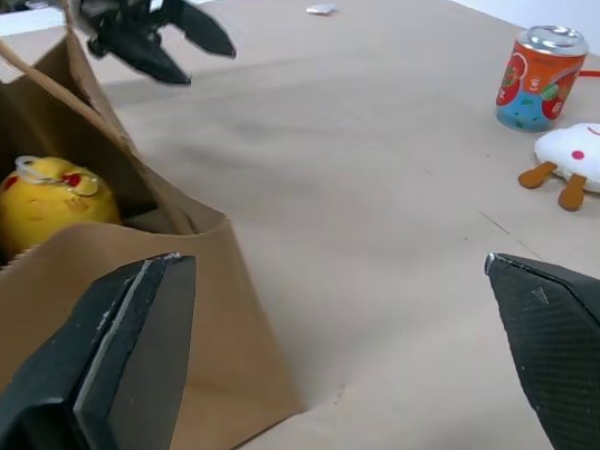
Question: Estimate how far the spot at (580, 401) lies from the spot at (111, 255) in the physical scene.
Options: 0.114 m | 0.054 m
Answer: 0.114 m

Question: How far away does the spot at (30, 146) sit from the point where this was shot?
Options: 0.263 m | 0.186 m
Answer: 0.263 m

Question: How far from the camera would you say the spot at (580, 54) is?
Options: 0.394 m | 0.237 m | 0.653 m
Answer: 0.394 m

Question: Length of the straight line joining the spot at (580, 54) and the spot at (30, 146)?
Options: 0.446 m | 0.242 m
Answer: 0.446 m

